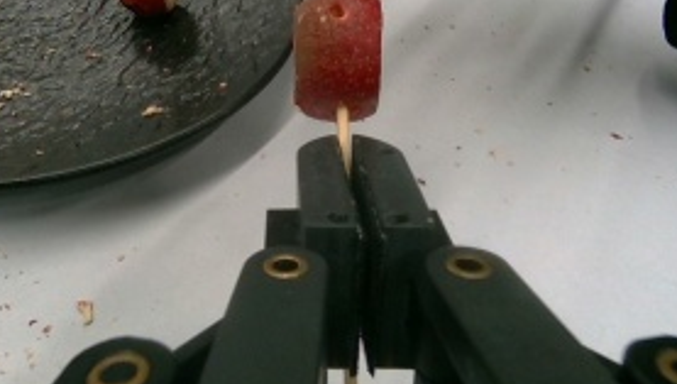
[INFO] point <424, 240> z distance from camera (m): 0.08
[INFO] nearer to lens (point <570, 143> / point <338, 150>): point <338, 150>
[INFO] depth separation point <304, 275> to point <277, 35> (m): 0.13
